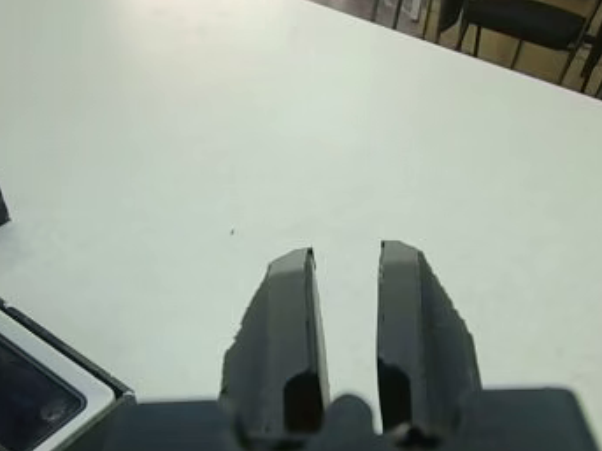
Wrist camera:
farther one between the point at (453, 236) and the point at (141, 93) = The point at (141, 93)
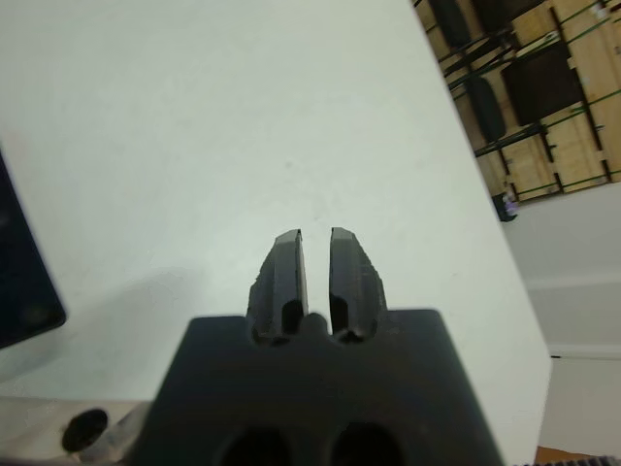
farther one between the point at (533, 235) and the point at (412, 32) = The point at (533, 235)
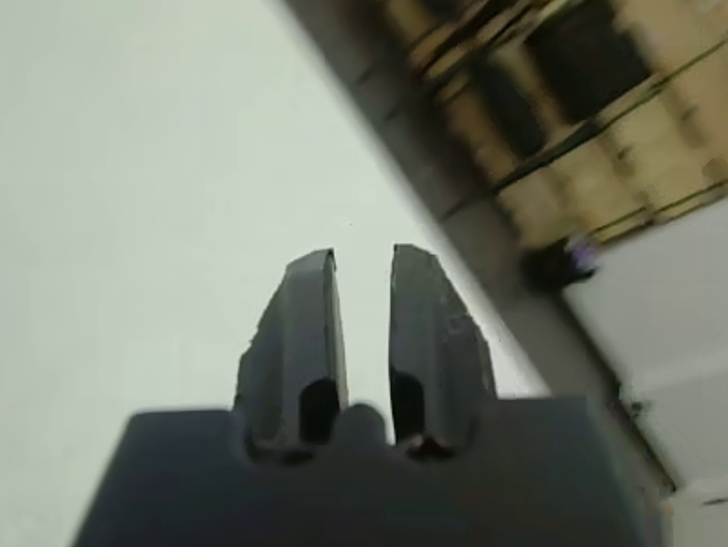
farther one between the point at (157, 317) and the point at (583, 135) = The point at (583, 135)
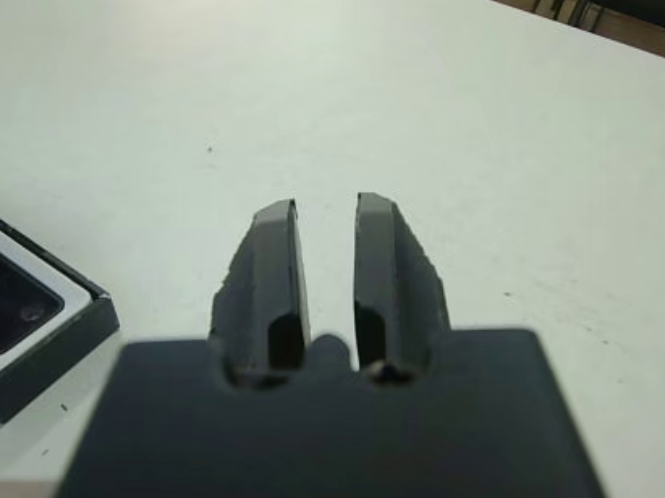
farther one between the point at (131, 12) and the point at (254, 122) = The point at (131, 12)
